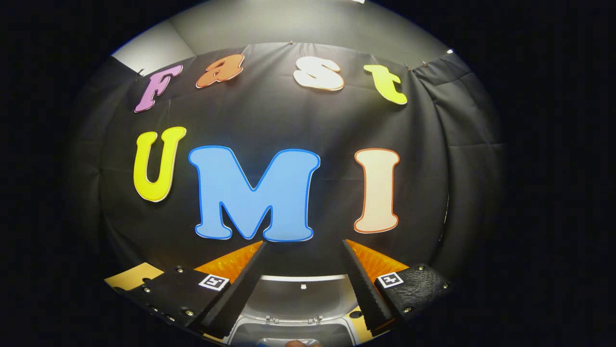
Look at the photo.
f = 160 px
For pixel [400, 83] versus pixel [261, 210], closer to the camera is pixel [261, 210].
Along the camera's viewing axis, pixel [377, 133] is 16.9 inches out.
The distance of pixel [377, 133] from pixel [316, 122] is about 7.8 inches.
From the camera, pixel [316, 69] is more distant than pixel [217, 153] by 2.7 inches.
Pixel [289, 166] sits 15.5 inches from the camera.
The distance from the camera to pixel [316, 122] is 16.3 inches.
